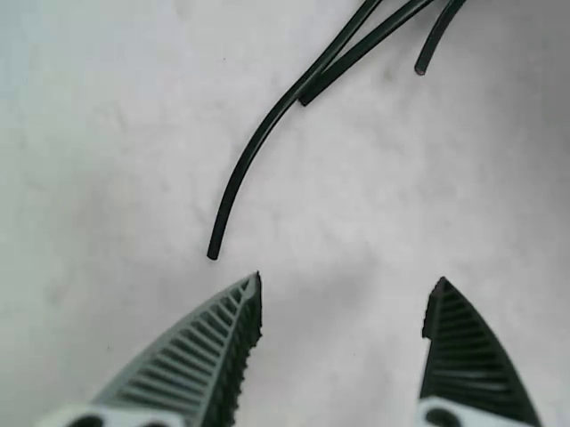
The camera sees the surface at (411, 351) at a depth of 13.8 centimetres.
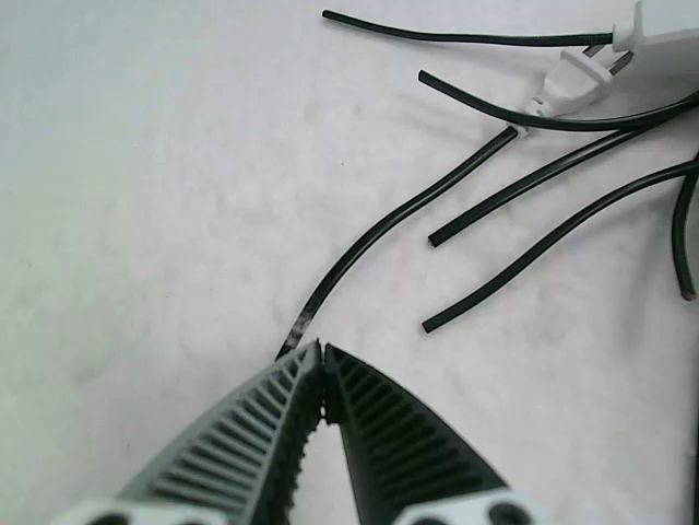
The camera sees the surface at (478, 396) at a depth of 14.7 centimetres.
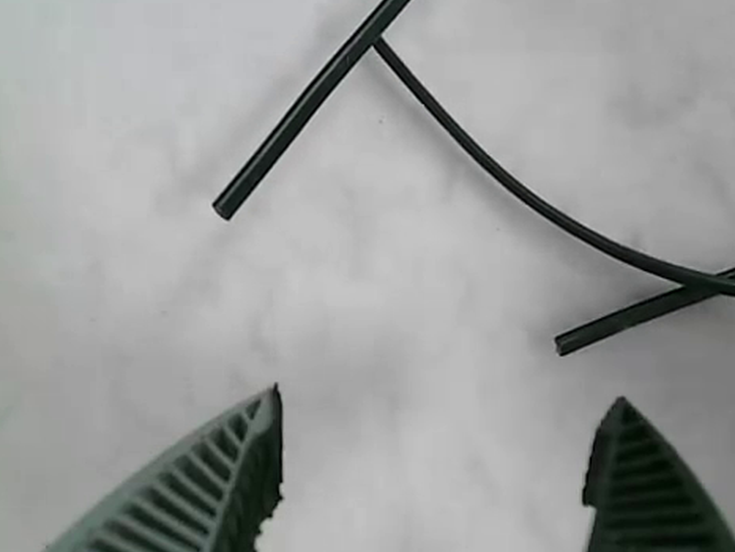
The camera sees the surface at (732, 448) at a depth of 15.8 centimetres.
